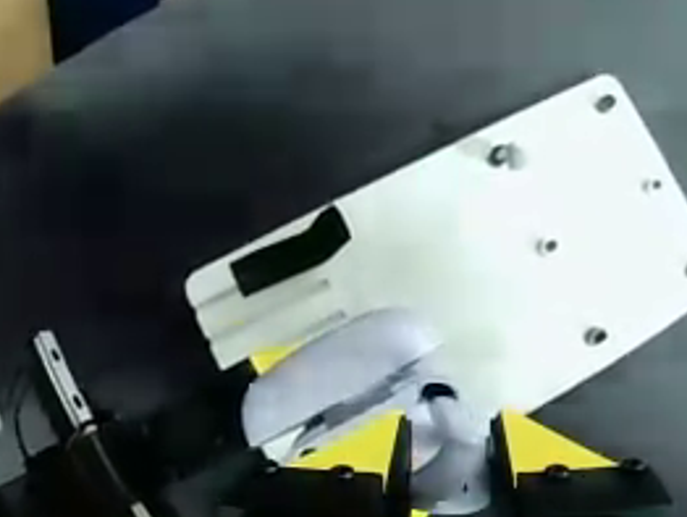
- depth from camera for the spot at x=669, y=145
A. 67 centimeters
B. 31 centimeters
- B. 31 centimeters
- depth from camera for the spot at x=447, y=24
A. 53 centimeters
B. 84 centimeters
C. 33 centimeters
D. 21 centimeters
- C. 33 centimeters
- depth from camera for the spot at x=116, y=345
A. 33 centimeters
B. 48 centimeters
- A. 33 centimeters
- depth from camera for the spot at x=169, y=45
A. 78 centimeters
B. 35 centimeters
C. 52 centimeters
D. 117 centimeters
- B. 35 centimeters
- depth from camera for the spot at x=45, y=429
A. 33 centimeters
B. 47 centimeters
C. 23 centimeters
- A. 33 centimeters
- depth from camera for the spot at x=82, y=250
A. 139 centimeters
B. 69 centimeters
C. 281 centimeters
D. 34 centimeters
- D. 34 centimeters
